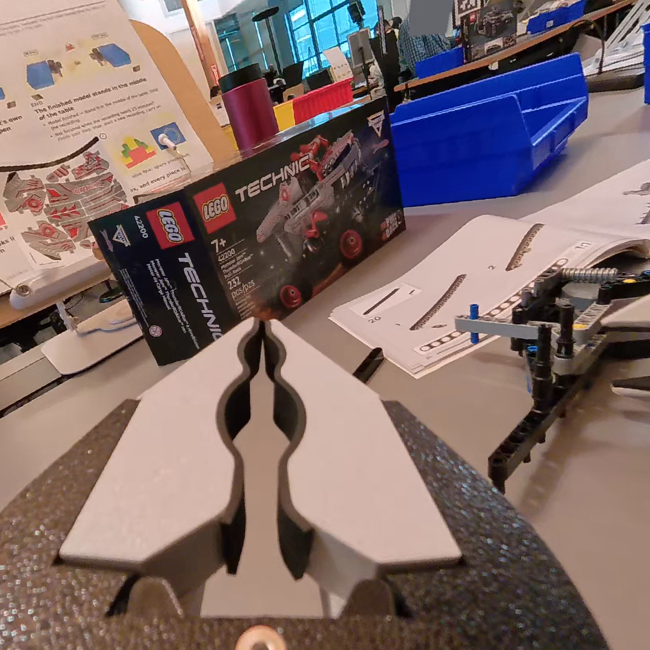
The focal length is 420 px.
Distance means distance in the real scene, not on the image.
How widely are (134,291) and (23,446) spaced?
0.163 metres

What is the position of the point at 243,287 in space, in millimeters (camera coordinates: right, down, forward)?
(-75, -30, 358)

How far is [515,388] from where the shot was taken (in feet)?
0.814

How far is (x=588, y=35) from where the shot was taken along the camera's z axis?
144.93 inches

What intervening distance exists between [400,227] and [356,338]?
226 millimetres

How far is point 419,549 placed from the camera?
6.5 centimetres

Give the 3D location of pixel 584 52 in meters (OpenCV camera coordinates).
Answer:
(1.779, -1.913, 3.551)

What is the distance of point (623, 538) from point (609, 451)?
4.4 cm

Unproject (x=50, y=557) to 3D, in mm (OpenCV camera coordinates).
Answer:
(-42, 36, 55)

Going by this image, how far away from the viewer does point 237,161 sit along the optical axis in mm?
345

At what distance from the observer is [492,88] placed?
66.5cm

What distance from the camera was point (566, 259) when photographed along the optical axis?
0.322m

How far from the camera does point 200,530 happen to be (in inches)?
2.46

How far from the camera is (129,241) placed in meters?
0.325

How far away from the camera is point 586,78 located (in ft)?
3.248
